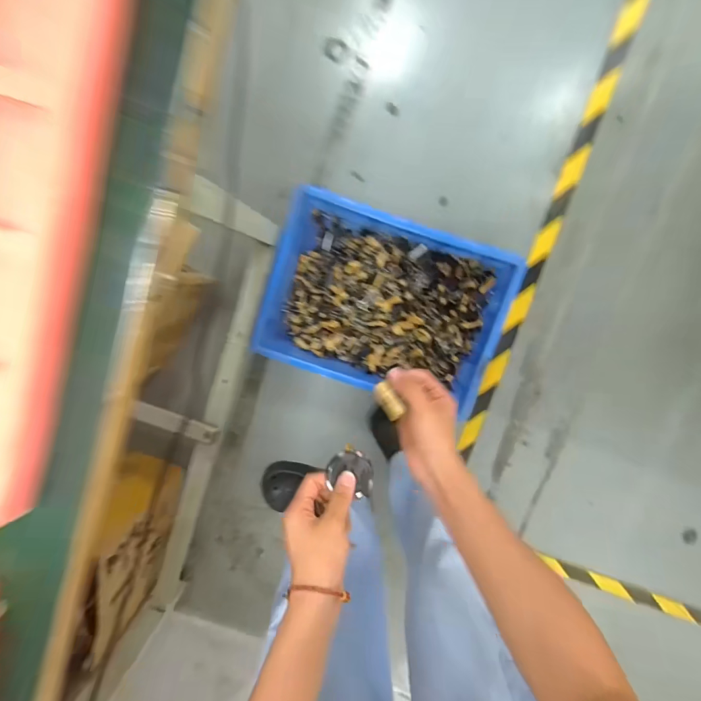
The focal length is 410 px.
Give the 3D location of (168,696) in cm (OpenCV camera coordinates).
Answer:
(-44.3, 84.5, 99.0)

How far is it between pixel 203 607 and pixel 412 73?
56.22 inches

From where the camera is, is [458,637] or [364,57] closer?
[458,637]

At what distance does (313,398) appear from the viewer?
3.465 feet

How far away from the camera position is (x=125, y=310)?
0.236 metres

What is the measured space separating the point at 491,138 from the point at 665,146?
0.366 metres

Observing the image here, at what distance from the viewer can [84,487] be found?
0.253 meters

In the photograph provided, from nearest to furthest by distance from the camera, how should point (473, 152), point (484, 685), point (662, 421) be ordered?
point (484, 685), point (473, 152), point (662, 421)

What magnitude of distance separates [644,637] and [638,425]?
0.825 meters

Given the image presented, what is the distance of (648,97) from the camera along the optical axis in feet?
2.936

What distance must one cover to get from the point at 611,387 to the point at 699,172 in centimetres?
55.4

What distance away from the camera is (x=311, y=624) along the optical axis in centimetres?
31.4

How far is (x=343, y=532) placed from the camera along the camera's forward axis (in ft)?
1.150

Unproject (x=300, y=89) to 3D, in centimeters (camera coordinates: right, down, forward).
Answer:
(-11.0, -56.9, 88.3)

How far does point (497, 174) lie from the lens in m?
0.926

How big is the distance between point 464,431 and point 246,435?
0.565m

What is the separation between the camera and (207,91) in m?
0.235

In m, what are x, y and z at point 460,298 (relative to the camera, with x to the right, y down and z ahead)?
(0.233, -0.111, 0.862)

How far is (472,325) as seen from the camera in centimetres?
87.4

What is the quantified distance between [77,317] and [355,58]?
92.2 centimetres

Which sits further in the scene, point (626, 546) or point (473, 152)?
point (626, 546)

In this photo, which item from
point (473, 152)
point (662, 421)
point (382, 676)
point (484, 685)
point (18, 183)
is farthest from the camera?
point (662, 421)

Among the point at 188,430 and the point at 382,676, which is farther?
the point at 188,430
